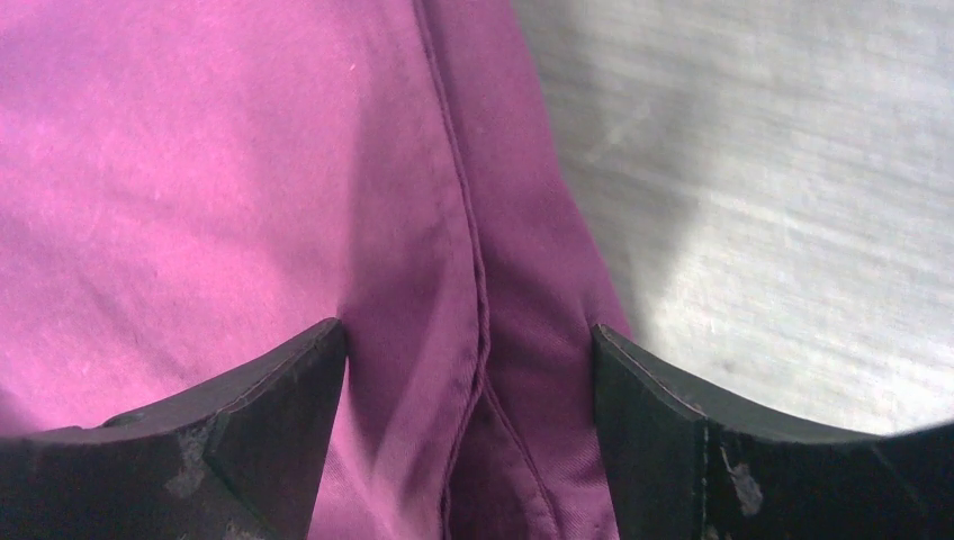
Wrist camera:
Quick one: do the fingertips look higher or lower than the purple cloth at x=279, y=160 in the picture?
Lower
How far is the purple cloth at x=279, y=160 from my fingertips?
Around 0.094 m
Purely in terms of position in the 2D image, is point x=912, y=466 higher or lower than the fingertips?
Lower
